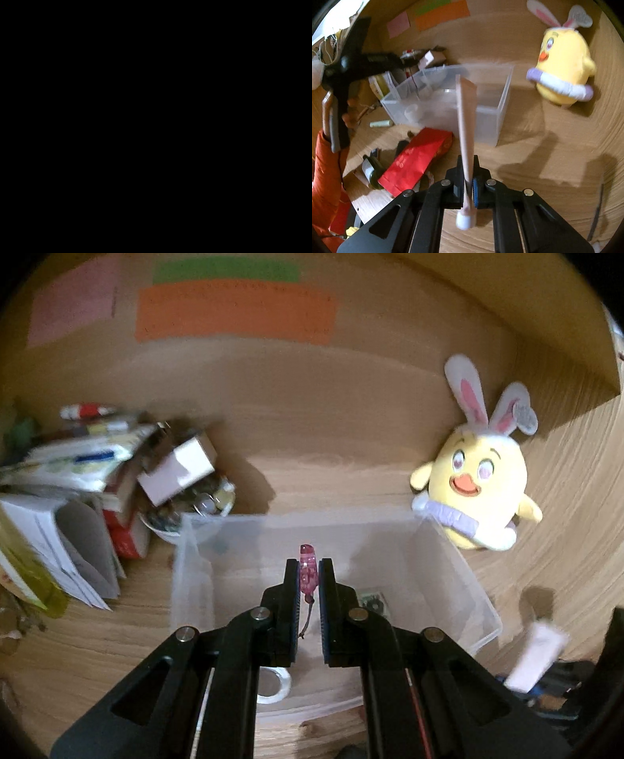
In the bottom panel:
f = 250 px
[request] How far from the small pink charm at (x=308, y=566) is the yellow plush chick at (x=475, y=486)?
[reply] 26.2 centimetres
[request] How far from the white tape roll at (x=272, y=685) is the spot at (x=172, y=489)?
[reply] 19.6 centimetres
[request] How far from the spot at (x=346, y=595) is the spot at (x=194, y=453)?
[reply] 17.7 centimetres
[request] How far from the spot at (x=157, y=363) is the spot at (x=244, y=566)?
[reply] 23.6 centimetres
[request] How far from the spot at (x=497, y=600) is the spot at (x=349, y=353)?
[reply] 38.5 centimetres
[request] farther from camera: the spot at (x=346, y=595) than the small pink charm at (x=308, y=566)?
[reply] no
